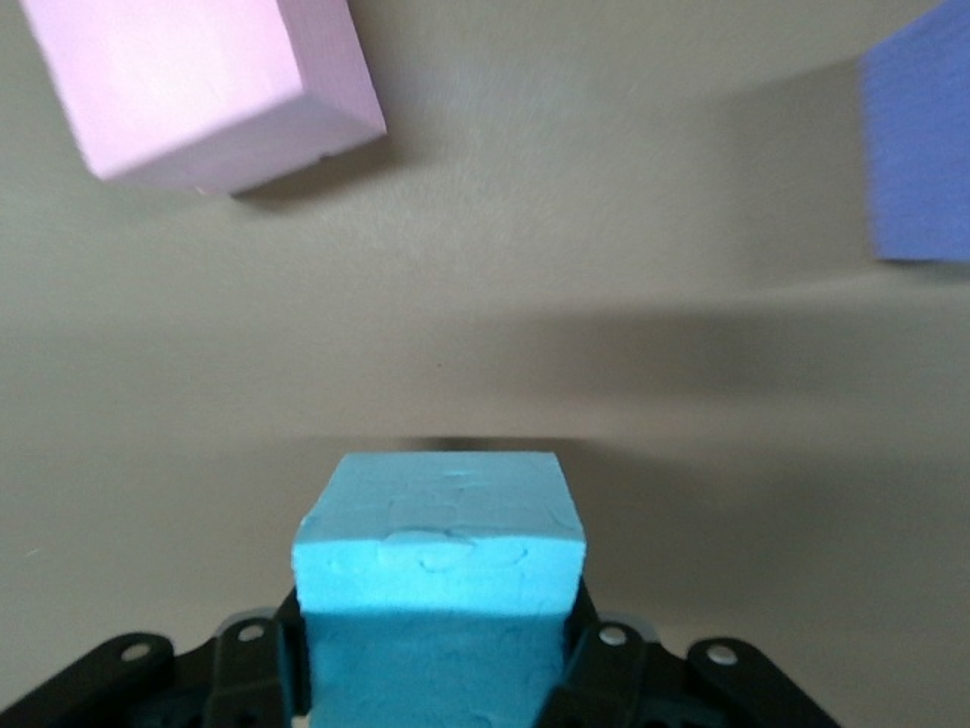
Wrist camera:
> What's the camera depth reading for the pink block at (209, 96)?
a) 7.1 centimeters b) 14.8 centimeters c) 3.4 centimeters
b)
